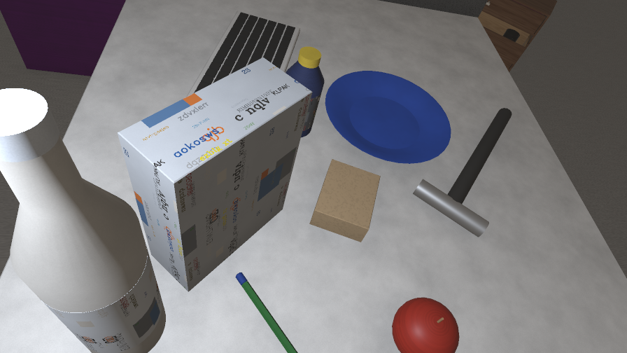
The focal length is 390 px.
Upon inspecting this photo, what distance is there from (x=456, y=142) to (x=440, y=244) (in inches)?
8.72

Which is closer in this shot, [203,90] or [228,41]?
[203,90]

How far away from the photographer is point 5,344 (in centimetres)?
37.1

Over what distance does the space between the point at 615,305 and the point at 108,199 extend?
644 millimetres

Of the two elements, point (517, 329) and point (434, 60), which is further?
point (434, 60)

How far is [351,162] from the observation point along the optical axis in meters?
0.603

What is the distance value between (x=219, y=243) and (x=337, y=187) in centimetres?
17.9

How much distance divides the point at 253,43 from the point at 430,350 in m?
0.573

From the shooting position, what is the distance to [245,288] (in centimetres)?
44.3

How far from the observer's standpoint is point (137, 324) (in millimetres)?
326

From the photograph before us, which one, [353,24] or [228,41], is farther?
[353,24]

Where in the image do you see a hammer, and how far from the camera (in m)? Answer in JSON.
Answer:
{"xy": [466, 181], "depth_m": 0.593}

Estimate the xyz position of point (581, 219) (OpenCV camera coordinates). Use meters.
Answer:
(0.433, 0.070, 0.628)

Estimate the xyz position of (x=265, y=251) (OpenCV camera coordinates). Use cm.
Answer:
(-6.0, 9.4, 48.3)

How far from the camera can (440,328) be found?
399mm

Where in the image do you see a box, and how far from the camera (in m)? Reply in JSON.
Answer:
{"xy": [215, 167], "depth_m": 0.307}

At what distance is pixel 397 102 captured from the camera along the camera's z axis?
2.334 feet

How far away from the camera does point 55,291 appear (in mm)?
235

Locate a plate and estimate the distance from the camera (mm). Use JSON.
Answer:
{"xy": [388, 117], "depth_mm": 681}

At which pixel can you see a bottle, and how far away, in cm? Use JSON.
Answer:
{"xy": [75, 237], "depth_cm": 22.2}

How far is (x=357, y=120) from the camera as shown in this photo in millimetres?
660
